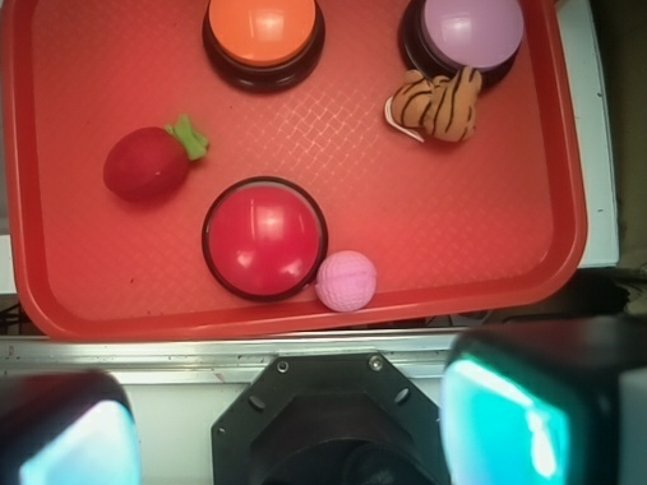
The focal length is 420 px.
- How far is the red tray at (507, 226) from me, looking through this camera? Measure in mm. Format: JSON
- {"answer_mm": 310}
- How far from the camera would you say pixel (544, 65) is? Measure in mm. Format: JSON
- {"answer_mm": 312}
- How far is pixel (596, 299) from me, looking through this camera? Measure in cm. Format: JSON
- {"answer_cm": 32.1}
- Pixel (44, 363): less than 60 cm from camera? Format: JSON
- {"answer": true}
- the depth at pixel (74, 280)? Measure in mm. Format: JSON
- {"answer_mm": 283}
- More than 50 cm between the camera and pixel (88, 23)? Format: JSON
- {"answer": false}
